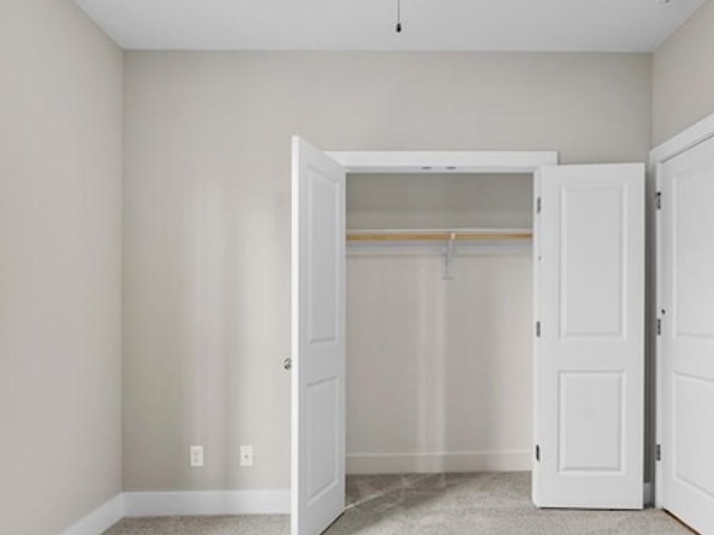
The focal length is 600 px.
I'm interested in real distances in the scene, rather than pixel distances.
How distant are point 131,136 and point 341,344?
166 centimetres

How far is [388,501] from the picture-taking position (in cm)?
345

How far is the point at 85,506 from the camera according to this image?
9.95ft

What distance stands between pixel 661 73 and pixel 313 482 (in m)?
2.89

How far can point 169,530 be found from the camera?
3138mm

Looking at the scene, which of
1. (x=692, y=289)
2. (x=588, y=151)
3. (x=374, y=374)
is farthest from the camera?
(x=374, y=374)

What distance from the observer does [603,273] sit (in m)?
3.24

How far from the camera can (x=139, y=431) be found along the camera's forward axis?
3458mm

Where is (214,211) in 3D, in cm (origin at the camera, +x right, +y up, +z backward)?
(-79, 31, -352)

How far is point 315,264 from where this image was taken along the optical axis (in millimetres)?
3054

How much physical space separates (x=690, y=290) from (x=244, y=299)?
2.38m

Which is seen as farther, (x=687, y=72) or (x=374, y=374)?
(x=374, y=374)

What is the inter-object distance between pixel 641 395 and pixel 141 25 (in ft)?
10.8

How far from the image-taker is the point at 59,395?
9.27 ft

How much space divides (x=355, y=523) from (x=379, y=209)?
2.03 m

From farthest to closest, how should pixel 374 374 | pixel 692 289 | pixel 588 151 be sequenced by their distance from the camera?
pixel 374 374
pixel 588 151
pixel 692 289

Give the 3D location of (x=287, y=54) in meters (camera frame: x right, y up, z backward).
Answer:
(-0.38, 1.20, -3.55)

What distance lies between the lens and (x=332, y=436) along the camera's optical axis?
322 centimetres

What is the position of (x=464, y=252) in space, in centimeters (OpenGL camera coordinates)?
(75, 10, -414)

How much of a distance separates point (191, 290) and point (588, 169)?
2.32 metres

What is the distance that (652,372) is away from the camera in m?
3.27

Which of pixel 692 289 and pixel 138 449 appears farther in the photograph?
pixel 138 449

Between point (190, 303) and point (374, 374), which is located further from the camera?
point (374, 374)
